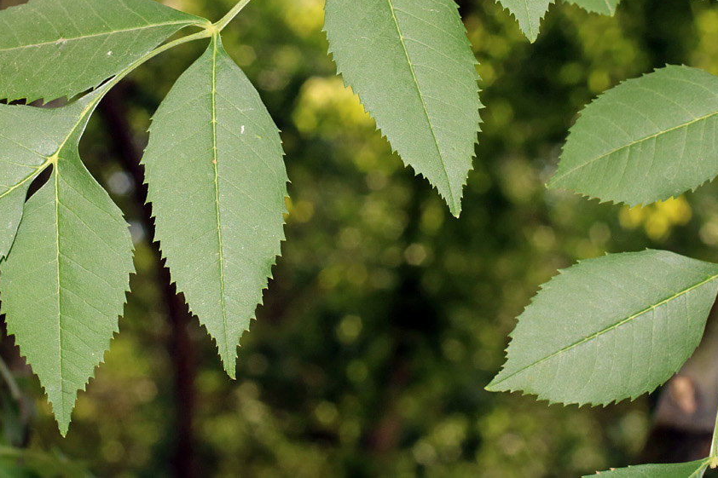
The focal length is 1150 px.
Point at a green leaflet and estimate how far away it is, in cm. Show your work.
Location: (217, 192)
Edges: (213, 40), (229, 374)
Size in pixels = sqrt((229 - 213)^2 + (374 - 40)^2) = 334 px
Actual size ≈ 5.4 cm
Distance = focal length * actual size / size in pixels = 1150 * 5.4 / 334 = 18.6 cm
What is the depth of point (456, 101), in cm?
18.2
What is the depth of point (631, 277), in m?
0.191
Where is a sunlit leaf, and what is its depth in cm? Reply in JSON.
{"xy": [610, 326], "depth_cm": 18.7}
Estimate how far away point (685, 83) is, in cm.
20.5
